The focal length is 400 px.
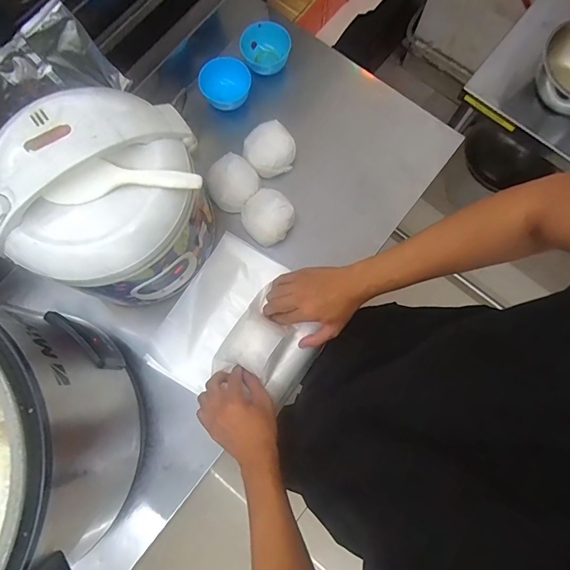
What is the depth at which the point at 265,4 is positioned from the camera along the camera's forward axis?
2.587 ft

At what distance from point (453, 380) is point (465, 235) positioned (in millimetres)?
203

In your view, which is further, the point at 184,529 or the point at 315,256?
the point at 184,529

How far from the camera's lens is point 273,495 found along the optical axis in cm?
49.8

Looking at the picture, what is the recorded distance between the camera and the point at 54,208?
1.487 ft

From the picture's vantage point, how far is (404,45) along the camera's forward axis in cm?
171.7

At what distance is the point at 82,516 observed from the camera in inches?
23.32

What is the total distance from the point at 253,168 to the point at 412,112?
319 mm

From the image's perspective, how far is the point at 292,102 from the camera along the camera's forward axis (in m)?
0.783

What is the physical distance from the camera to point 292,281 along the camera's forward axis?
603 mm

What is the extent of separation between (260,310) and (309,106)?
42.3cm

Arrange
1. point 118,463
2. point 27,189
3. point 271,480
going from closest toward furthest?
point 27,189, point 271,480, point 118,463

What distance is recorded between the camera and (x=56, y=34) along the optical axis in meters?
0.520

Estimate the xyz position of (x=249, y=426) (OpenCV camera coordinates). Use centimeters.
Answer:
(-5.0, 19.6, 55.6)

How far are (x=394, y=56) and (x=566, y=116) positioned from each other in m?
1.264

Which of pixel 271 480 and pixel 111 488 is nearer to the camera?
pixel 271 480

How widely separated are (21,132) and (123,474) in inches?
18.99

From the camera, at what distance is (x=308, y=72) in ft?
2.483

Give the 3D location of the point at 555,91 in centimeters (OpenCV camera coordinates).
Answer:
(45.8, -32.7, 67.6)

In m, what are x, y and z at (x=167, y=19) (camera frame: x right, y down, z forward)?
(-0.230, -0.520, 0.783)

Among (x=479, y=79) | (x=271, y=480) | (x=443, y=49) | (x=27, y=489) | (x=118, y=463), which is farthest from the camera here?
(x=443, y=49)

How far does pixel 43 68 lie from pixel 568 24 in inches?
32.87

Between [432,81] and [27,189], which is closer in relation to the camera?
[27,189]
